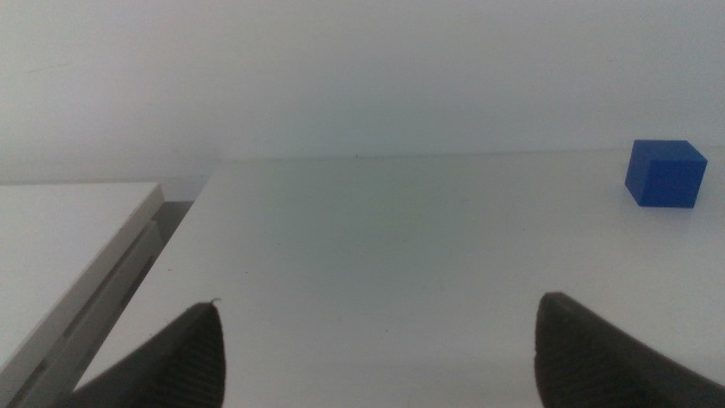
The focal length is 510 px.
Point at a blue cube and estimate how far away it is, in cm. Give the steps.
Pixel: (665, 173)
Endpoints: (664, 206), (667, 141)
Apparent span = sqrt((667 - 664)^2 + (206 - 141)^2) = 65 px
Actual span: about 6.5 cm
Depth = focal length * actual span / apparent span = 510 * 6.5 / 65 = 51.0 cm
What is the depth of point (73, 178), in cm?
67.8
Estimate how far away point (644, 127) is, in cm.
60.8
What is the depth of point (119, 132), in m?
0.643
